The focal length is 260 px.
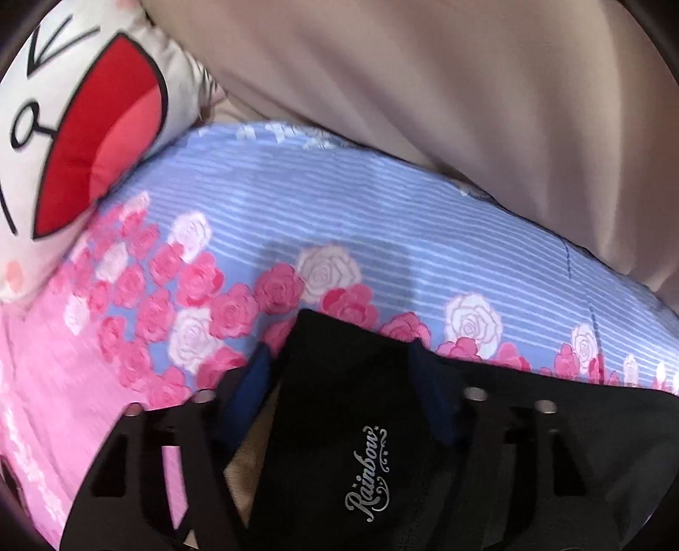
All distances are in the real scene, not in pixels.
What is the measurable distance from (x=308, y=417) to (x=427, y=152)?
7.33 inches

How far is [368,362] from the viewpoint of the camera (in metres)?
0.127

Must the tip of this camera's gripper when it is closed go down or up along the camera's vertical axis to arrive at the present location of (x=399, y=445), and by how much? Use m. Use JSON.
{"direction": "down", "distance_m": 0.048}

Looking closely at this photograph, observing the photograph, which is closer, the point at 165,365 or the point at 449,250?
the point at 165,365

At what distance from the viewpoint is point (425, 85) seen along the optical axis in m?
0.110

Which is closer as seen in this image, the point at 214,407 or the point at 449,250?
the point at 214,407

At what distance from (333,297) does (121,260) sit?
6.79 inches

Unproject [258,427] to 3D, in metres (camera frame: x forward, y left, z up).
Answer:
(0.110, 0.040, -0.075)

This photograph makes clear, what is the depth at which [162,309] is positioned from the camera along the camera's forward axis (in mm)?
139

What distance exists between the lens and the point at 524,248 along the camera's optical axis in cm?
16.1

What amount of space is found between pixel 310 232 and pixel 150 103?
0.636 feet

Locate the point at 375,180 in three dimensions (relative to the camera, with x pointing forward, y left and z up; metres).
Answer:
(0.187, -0.029, 0.072)

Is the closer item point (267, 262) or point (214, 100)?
point (267, 262)

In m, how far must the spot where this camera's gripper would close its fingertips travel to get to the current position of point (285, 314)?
0.033

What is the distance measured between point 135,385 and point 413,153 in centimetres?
25.1

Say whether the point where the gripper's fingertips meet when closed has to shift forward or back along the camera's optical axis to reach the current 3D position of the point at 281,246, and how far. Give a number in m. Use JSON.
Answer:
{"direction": "forward", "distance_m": 0.030}

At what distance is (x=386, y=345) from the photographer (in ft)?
0.431

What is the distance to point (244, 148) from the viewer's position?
206mm

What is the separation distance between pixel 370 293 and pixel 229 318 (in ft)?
0.268

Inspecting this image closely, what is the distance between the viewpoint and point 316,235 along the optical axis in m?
0.165

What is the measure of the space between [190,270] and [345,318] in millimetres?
105

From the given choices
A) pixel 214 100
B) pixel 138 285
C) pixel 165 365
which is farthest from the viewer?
pixel 214 100

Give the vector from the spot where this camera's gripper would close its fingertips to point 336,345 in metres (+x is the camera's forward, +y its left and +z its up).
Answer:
(0.000, 0.001, 0.000)

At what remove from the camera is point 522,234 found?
0.548 feet

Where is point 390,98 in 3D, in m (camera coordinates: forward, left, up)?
(0.132, -0.032, 0.110)

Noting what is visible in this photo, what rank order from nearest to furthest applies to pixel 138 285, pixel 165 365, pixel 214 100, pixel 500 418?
1. pixel 500 418
2. pixel 165 365
3. pixel 138 285
4. pixel 214 100

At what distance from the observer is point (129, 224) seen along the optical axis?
172mm
